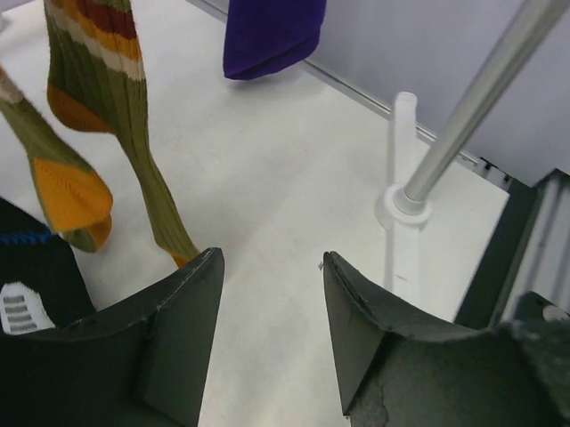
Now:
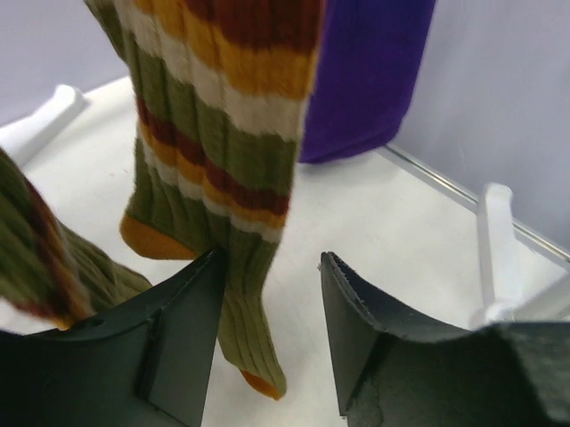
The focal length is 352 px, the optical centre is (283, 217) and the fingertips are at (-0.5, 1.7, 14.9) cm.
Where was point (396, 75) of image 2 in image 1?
out of view
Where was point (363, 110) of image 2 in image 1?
[282, 20]
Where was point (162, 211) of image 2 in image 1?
[72, 75]
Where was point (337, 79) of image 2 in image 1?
out of view
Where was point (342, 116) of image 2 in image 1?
[263, 26]
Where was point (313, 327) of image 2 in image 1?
[242, 214]
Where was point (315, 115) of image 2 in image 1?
[236, 26]
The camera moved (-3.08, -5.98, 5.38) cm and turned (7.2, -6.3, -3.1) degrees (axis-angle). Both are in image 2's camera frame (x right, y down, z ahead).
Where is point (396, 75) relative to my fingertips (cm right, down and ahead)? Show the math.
In image 1: out of view, so can't triangulate
Depth by eye ≈ 33.3 cm
Right of the camera ≈ 10.9 cm
Down from the camera ≈ -13.6 cm
From the fingertips = (right, down, depth) - fingertips = (10.9, -13.6, 33.3) - (-0.5, 1.7, 14.9) = (11.4, -15.3, 18.4) cm
Between the fingers? no
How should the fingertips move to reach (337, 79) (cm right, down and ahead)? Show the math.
In image 1: out of view, so can't triangulate
Depth by eye ≈ 33.0 cm
Right of the camera = (x - centre x) * depth / focal length = (337 - 283) * 33.0 / 352 = 5.1 cm
Down from the camera = (y - centre y) * depth / focal length = (79 - 217) * 33.0 / 352 = -12.9 cm
From the fingertips = (right, down, depth) - fingertips = (5.1, -12.9, 33.0) - (-0.5, 1.7, 14.9) = (5.6, -14.6, 18.1) cm
Between the fingers? no
